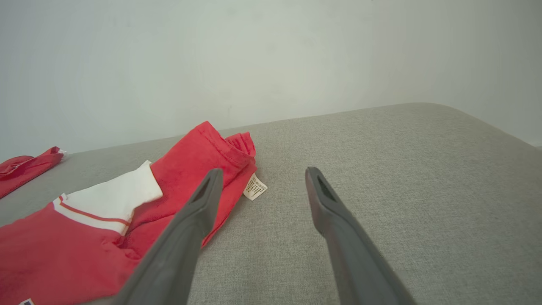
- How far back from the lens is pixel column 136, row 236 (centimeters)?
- 20.2 cm.
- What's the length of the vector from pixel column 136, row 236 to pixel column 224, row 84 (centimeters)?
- 44.5 cm.
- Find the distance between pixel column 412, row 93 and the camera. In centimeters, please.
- 56.5 cm.
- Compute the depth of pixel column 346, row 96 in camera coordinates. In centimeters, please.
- 57.2 cm.
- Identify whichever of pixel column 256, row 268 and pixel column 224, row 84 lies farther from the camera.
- Pixel column 224, row 84.
